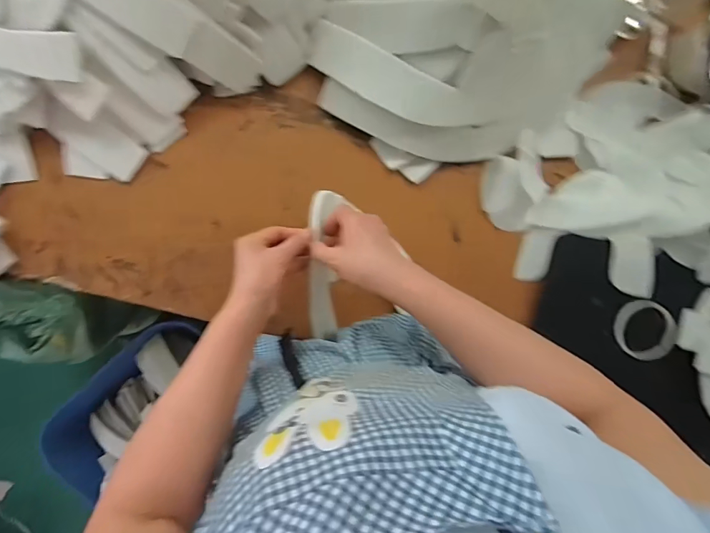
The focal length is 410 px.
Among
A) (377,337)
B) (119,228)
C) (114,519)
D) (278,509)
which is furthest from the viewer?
(119,228)

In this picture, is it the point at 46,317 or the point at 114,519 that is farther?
the point at 46,317

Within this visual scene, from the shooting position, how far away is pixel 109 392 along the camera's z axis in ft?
3.859

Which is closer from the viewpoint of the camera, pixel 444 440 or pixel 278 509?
pixel 278 509

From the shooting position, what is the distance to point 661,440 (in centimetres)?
32.2

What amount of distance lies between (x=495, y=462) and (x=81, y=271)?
1.962 ft

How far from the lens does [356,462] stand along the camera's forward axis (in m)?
0.226

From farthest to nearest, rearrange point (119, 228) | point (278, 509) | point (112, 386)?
point (112, 386) > point (119, 228) > point (278, 509)

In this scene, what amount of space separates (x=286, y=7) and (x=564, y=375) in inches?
20.35

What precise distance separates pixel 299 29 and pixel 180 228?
1.057 ft

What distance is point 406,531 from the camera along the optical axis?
0.198m

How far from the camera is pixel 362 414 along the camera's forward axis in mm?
274

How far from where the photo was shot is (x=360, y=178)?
24.47 inches

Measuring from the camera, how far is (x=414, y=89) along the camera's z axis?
1.754 feet

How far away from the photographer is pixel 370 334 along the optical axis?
47.9 cm

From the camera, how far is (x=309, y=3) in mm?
516

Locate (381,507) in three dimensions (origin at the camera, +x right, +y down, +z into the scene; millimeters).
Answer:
(13, 122, 210)

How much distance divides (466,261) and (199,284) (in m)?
0.411

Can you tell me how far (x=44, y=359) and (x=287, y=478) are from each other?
65.6cm

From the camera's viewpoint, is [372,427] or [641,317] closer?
[372,427]

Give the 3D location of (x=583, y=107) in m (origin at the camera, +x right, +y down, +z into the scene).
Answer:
(0.329, -0.230, 0.624)

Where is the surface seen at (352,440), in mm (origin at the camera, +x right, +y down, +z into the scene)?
(-2, 102, 241)

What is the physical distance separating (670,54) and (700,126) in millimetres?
118
